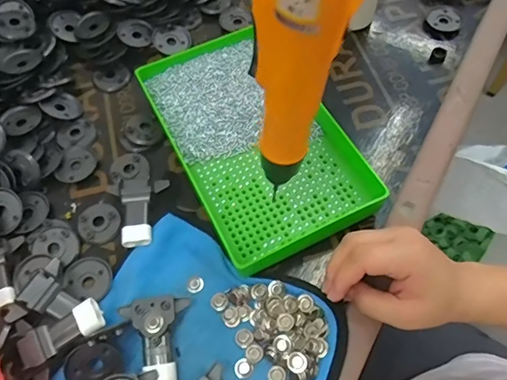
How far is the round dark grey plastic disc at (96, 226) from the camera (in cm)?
41.7
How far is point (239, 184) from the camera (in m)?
0.419
